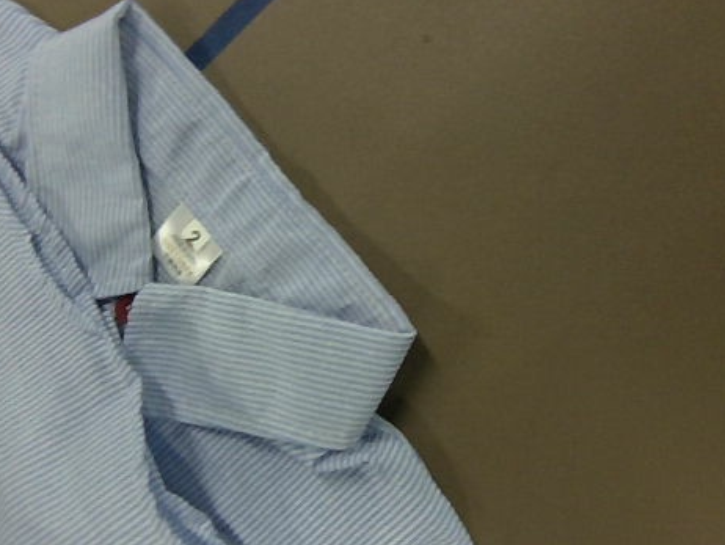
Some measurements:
Input: Depth of the point at 529,32 from the viewer? Tell me briefly.
Output: It's roughly 24.1 centimetres from the lens.
Input: Work out how far the point at 236,115 is from the camera's viewpoint. Tell me briefly.
Output: 27.0 centimetres from the camera.
Input: How far does the point at 138,352 lie from the point of view of this shot? Tell me briefly.
Output: Its depth is about 27.1 centimetres.
Input: camera to the point at 289,366 distance pls
Tell me briefly.
Output: Maybe 25.3 centimetres.
Input: Depth to the point at 449,362, please. Tell me briefly.
Output: Estimated at 25.2 centimetres.
Input: Can you estimate how far the point at 383,396 is from the point at 573,264? Tell me briefly.
Output: About 8.0 centimetres, straight-line.
